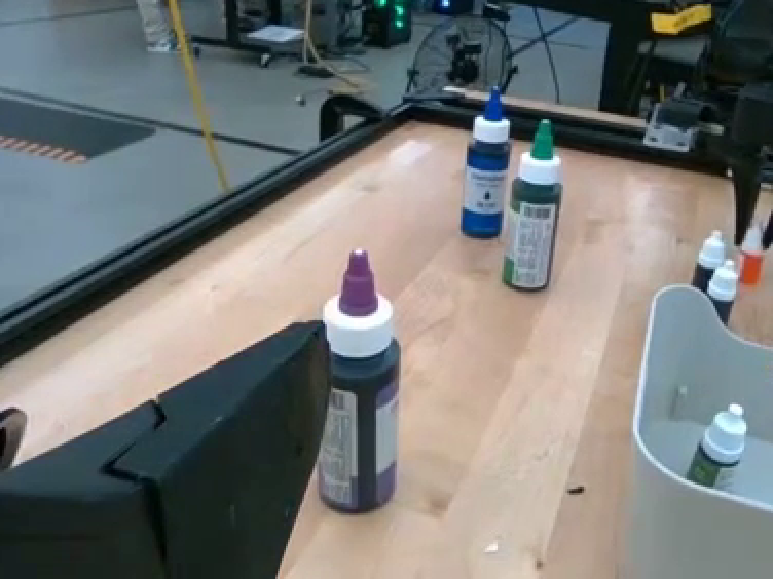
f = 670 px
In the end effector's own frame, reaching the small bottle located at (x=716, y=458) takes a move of 0.088 m to the right, 0.140 m down and 0.135 m forward.
